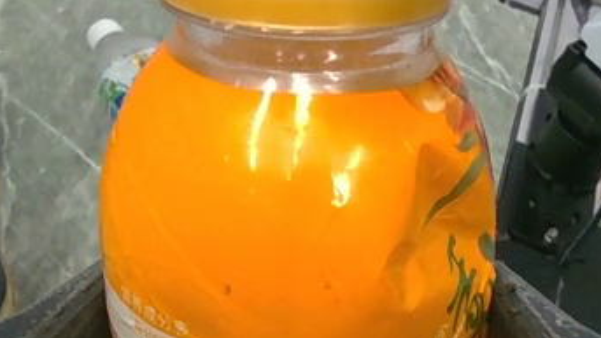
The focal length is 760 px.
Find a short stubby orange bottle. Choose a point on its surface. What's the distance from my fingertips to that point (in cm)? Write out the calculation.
Where the fingertips would meet: at (312, 274), depth ≈ 14.9 cm
Short stubby orange bottle: at (300, 184), depth ≈ 9.2 cm
Ahead = object depth − fingertip depth = 9.2 − 14.9 = -5.7 cm
Right of the fingertips ≈ 0.1 cm
Down from the fingertips ≈ -1.8 cm
Total distance = √(ahead² + right² + down²) = √((-5.7)² + 0.1² + (-1.8)²) = 6.0 cm
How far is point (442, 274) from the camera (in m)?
0.106
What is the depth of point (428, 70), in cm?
10.3
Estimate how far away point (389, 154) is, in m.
0.095
